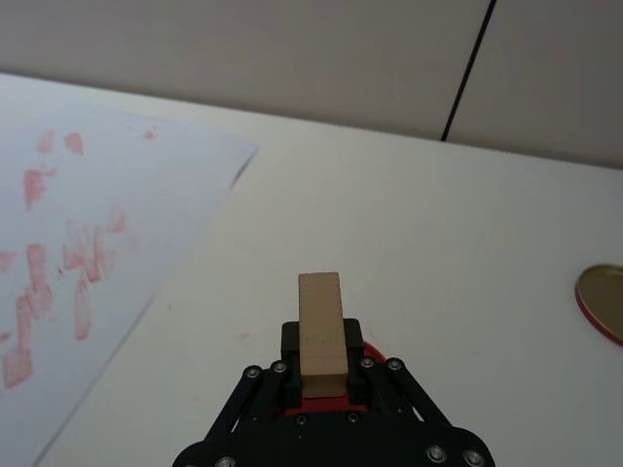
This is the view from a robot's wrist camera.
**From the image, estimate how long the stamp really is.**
Around 0.052m, longest side.

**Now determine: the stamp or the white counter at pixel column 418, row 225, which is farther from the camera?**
The white counter, I'd say.

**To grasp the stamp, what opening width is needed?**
roughly 0.019m

